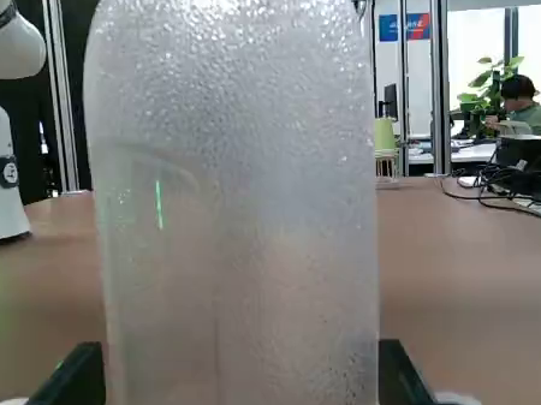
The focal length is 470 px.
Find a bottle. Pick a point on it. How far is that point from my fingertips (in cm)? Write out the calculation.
Where the fingertips would meet: at (245, 343), depth ≈ 15.6 cm
Bottle: at (227, 84), depth ≈ 11.4 cm
Forward = object depth - fingertip depth = 11.4 - 15.6 = -4.2 cm
Right of the fingertips ≈ -0.2 cm
Down from the fingertips ≈ -7.8 cm
Straight-line distance = √(forward² + right² + down²) = √((-4.2)² + (-0.2)² + (-7.8)²) = 8.9 cm
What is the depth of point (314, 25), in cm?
12.0
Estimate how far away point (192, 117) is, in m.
0.12
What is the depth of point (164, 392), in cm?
12.7
